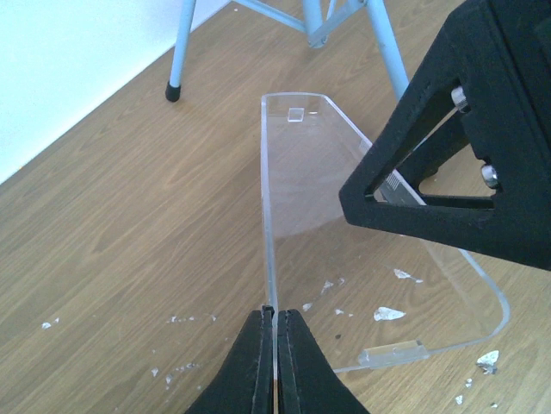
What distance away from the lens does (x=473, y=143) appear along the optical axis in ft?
0.274

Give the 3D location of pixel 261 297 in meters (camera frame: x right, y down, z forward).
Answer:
(-0.011, 0.075, 0.292)

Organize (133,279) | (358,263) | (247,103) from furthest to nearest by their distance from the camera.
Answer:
(247,103) → (133,279) → (358,263)

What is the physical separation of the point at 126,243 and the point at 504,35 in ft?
1.190

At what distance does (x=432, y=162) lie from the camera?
0.142 metres

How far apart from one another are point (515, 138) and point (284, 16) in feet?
1.217

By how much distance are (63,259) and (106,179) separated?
4.20 inches

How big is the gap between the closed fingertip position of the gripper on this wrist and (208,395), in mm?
42

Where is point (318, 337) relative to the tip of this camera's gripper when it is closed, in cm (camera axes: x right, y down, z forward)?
(3.4, 6.5, 16.8)

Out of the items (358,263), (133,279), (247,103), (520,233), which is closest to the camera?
(520,233)

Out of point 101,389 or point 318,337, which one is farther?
point 101,389

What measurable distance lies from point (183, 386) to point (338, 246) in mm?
173

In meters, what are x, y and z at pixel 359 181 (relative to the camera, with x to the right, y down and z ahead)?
(0.032, -0.011, 0.128)

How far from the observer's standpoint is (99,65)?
504 mm

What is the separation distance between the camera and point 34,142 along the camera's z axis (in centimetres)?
49.8

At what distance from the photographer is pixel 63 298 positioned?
0.345m

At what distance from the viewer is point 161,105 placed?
18.39 inches

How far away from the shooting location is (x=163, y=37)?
547 millimetres

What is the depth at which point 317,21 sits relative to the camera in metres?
0.368

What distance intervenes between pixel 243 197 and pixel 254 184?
19mm

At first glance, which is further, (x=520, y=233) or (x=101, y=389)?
(x=101, y=389)

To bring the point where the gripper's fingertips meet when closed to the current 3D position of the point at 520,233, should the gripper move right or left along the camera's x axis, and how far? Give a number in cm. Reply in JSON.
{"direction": "right", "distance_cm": 5.5}

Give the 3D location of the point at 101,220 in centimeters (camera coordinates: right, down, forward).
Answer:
(-20.0, 1.1, 38.7)

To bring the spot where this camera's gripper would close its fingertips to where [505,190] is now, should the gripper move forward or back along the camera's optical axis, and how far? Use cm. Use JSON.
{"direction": "back", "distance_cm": 1.8}

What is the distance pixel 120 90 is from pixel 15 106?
13.8 cm

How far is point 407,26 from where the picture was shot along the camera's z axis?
0.421 meters

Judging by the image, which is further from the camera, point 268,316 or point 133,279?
point 133,279
